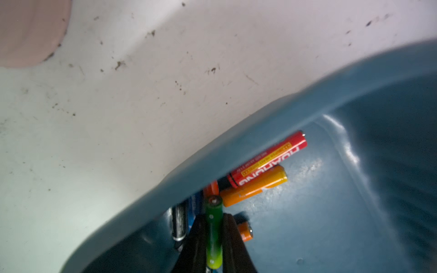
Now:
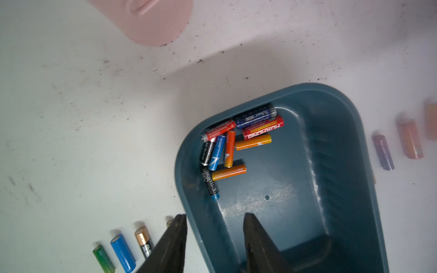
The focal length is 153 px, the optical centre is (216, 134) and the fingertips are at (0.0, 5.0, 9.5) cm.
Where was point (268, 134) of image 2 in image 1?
[279, 167]
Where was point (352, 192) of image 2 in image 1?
out of view
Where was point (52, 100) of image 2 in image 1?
out of view
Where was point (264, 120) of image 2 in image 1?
[267, 150]
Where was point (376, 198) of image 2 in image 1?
out of view
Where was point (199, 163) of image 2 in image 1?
[170, 239]
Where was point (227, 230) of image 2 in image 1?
out of view
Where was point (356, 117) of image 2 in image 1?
out of view
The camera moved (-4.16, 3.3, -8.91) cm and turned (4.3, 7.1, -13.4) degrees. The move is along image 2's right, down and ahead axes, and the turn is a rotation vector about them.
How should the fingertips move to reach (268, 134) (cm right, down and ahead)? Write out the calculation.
In image 1: (279, 167)
Lens distortion: small
Corrected for the turn = (279, 167) rotated by (-4.3, -7.1, 13.4) degrees = (249, 189)
Shift in y = 189 − 134 = 55 px
Pixels from centre = 189 − 134 = 55 px
Depth = (focal length × move down − pixels from centre × move ahead) / shift = (153 × 3.3 − 55 × (-8.91)) / 55 = (504.9 − (-490.05)) / 55 = 994.95 / 55 = 18.1 cm
Right of the camera = (x − centre x) × depth / focal length = (268 − 216) × 18.1 / 153 = 6.2 cm
Down from the camera = (y − centre y) × depth / focal length = (134 − 134) × 18.1 / 153 = 0.0 cm
From the fingertips = (right, down, depth) − fingertips = (6.2, 0.0, 18.1) − (0.0, 5.0, 9.5) = (6.2, -5.0, 8.6) cm
Would closing now pinch that exact spot? no
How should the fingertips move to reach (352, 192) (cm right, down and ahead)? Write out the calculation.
In image 1: out of view, so can't triangulate
Estimated depth ≈ 15.8 cm
Right of the camera ≈ 14.1 cm
Down from the camera ≈ 5.6 cm
From the fingertips = (right, down, depth) − fingertips = (14.1, 5.6, 15.8) − (0.0, 5.0, 9.5) = (14.1, 0.6, 6.3) cm
Would closing now pinch that exact spot? no
